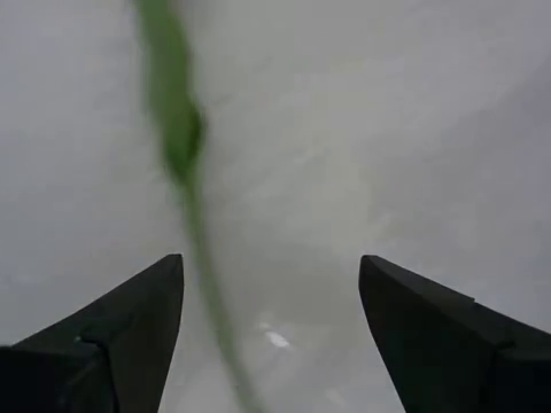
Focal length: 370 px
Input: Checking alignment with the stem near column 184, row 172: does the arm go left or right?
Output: left
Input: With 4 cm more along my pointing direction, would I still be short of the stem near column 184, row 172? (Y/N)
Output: Y
